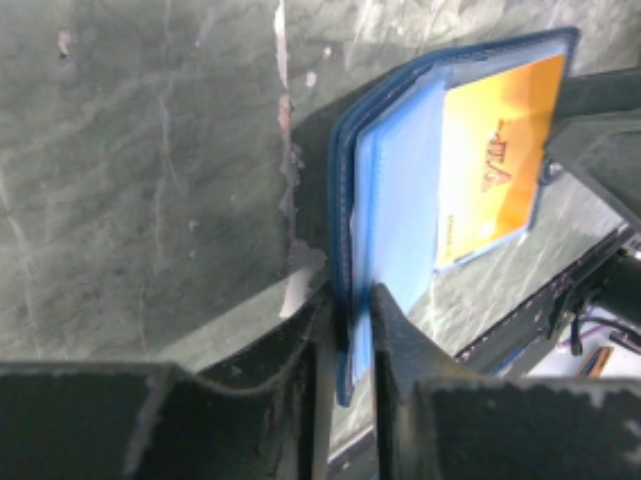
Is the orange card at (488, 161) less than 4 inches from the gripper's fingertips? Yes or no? Yes.
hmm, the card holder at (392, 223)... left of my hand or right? I'd say right.
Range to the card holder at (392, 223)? Approximately 5.3 inches.
